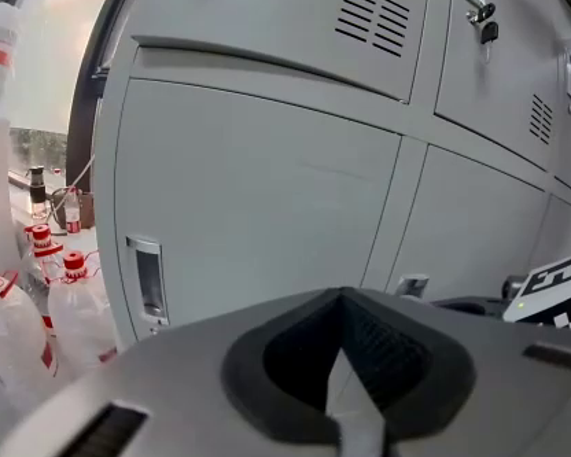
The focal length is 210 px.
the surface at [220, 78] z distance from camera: 6 in
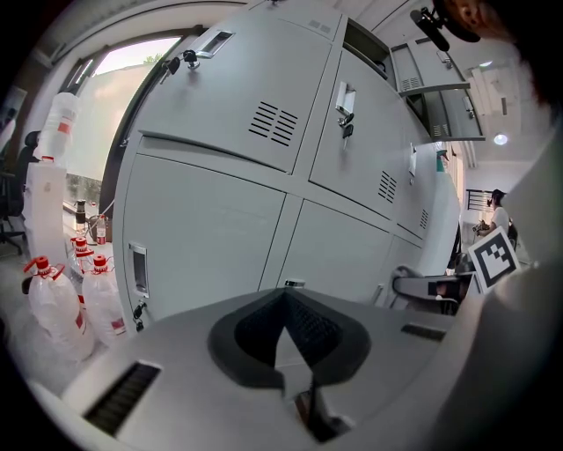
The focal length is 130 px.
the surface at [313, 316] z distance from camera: 3 in
